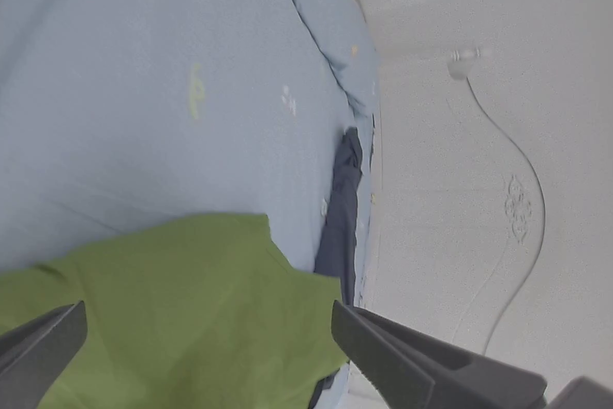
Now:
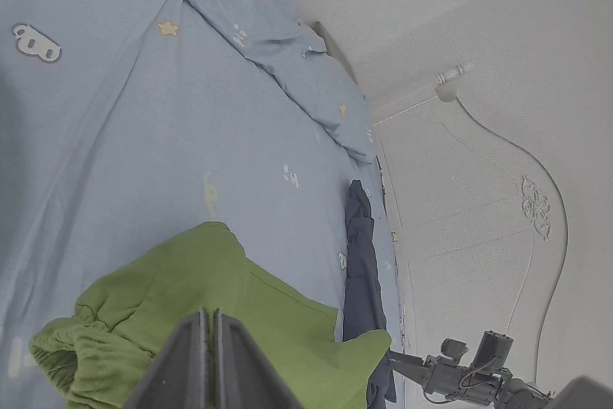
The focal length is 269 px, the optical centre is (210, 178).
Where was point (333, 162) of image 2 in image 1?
[333, 102]
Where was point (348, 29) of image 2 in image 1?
out of view
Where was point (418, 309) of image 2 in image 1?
[380, 274]
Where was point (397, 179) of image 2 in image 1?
[387, 141]
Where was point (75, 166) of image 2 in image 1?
[25, 11]
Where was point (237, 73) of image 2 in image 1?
out of view
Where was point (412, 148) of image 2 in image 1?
[409, 114]
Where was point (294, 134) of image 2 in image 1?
[299, 57]
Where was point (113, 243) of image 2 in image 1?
[58, 118]
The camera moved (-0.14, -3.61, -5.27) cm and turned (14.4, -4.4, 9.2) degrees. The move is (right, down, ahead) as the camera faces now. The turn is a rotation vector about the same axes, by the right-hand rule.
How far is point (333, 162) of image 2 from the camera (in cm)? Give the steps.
In image 1: (333, 102)
Lens distortion: too large to triangulate
Depth by eye ≈ 64.4 cm
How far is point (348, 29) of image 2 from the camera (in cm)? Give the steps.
In image 1: out of view, so can't triangulate
Depth by eye ≈ 135.4 cm
